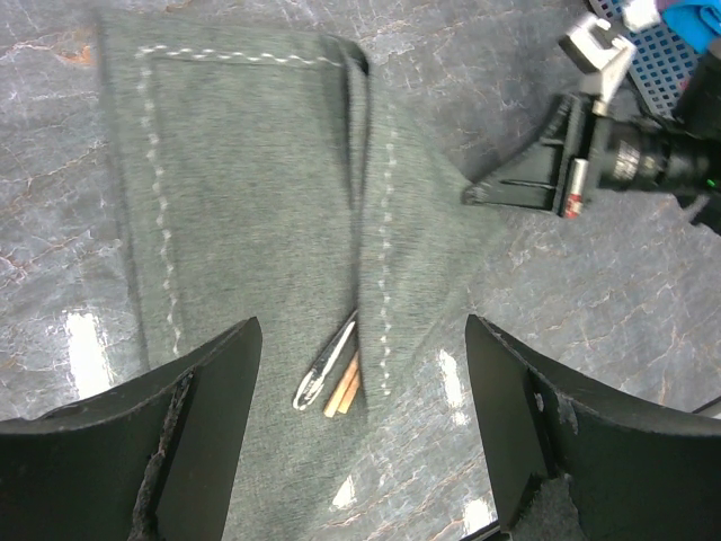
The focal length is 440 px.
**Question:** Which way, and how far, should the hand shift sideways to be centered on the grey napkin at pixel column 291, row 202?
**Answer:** Left by 0.057 meters

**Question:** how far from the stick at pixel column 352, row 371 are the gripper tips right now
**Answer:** 0.218 meters

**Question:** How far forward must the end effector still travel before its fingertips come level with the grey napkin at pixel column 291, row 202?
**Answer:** 0.180 meters

